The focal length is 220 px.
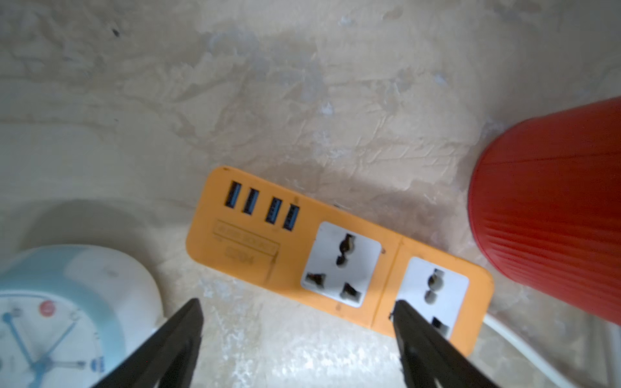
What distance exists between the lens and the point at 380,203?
14.4 cm

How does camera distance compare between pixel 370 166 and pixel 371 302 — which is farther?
pixel 370 166

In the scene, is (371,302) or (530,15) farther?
(530,15)

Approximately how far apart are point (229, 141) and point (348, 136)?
77mm

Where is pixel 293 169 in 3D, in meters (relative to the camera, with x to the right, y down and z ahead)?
(-0.004, -0.011, 0.142)

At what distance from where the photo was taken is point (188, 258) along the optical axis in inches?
5.47

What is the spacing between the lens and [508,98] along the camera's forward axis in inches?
5.77

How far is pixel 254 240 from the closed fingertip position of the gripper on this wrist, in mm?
38

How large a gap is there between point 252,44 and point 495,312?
9.17 inches

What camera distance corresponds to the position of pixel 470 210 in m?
0.143

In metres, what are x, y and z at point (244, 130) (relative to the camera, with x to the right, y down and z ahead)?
(-0.036, -0.035, 0.141)

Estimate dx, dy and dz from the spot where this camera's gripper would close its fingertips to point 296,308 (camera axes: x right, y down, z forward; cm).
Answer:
(-0.3, 2.3, 4.7)

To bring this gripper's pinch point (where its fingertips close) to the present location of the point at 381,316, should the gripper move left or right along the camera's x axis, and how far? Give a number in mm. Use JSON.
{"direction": "right", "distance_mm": 42}

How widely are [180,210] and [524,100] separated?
0.238 metres

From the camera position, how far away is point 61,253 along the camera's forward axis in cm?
11.2

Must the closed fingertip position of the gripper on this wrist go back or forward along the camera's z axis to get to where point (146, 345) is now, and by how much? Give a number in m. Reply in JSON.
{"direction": "back", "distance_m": 0.026}

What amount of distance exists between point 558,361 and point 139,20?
13.71 inches

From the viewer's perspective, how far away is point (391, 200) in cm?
14.4

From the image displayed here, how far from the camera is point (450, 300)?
116mm

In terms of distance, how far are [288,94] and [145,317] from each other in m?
0.145

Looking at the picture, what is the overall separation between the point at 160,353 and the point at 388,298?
0.101 meters

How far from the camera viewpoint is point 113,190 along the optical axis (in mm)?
137

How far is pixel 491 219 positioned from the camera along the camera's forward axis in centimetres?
12.9

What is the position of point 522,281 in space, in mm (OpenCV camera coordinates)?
(140, 55, 137)
